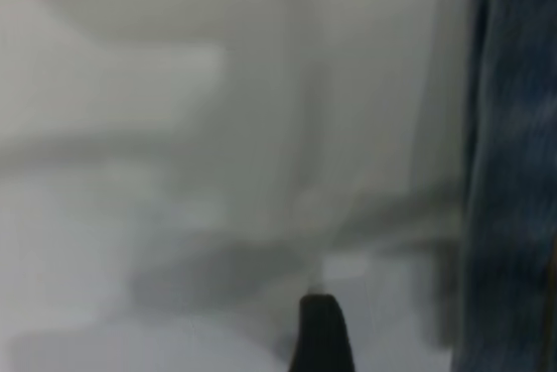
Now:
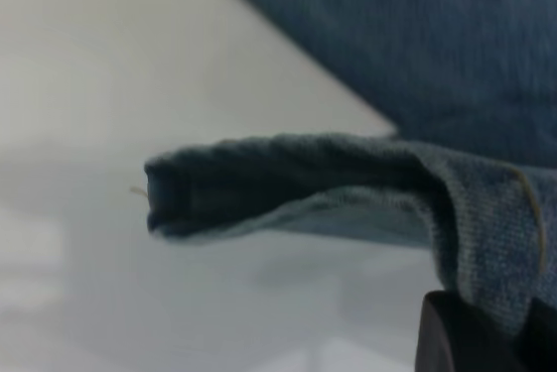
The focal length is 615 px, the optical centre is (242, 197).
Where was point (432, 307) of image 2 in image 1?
on the gripper
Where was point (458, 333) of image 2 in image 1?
on the gripper
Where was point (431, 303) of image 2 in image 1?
on the gripper
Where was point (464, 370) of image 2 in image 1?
on the gripper
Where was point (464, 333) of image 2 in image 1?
on the gripper
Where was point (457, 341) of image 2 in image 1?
on the gripper
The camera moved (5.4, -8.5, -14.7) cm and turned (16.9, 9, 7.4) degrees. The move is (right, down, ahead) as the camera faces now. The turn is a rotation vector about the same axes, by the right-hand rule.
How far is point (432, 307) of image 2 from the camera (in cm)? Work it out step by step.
In image 1: it moves with the camera, so can't triangulate
Estimated depth ≈ 12.0 cm
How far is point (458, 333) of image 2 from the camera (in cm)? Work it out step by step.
In image 1: it moves with the camera, so can't triangulate
Estimated depth ≈ 10.8 cm
